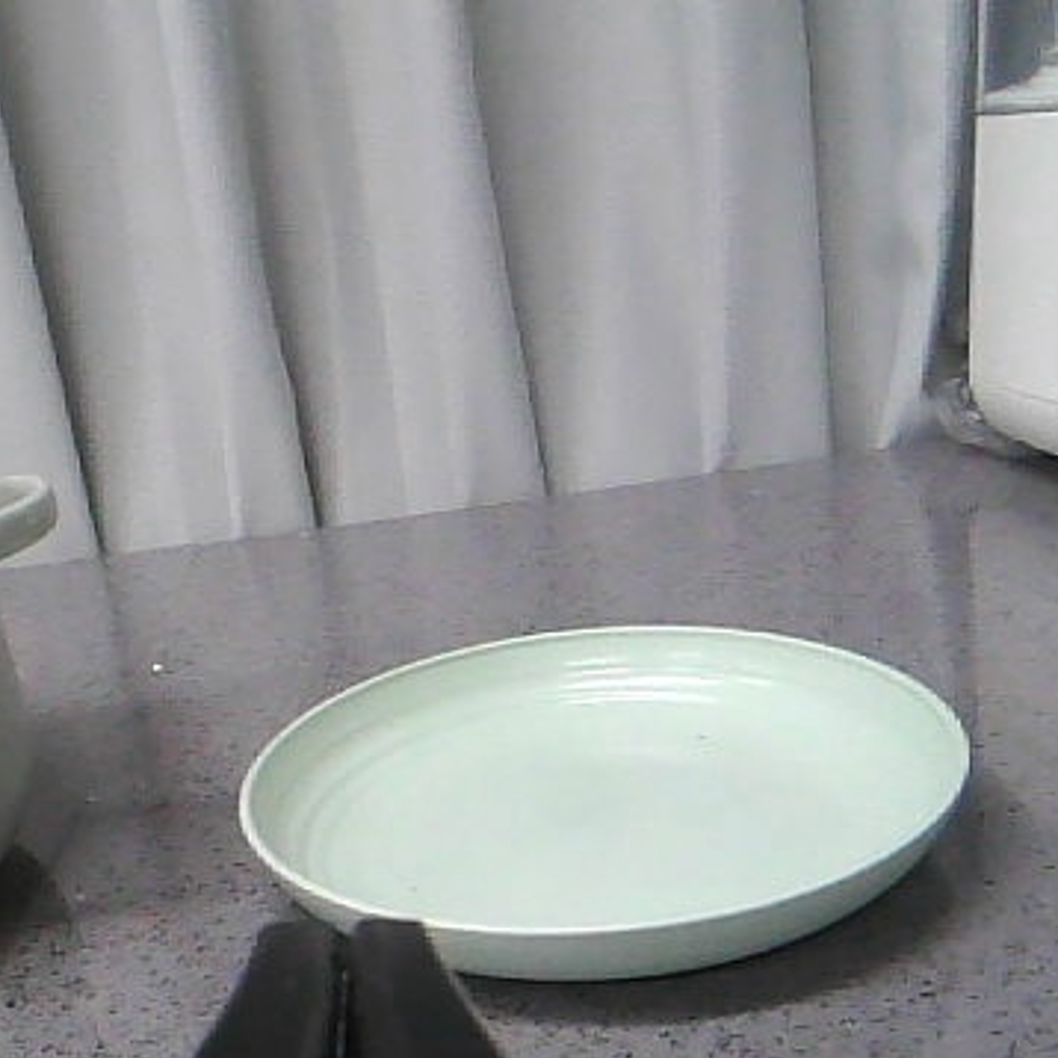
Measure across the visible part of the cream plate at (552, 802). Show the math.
Physical size ≈ 18.7 cm
Edge pixels: (240, 802), (953, 802)
Size in pixels = 953 - 240 = 713 px
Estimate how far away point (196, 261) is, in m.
0.77
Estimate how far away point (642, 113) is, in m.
0.75
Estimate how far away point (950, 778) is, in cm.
36.7
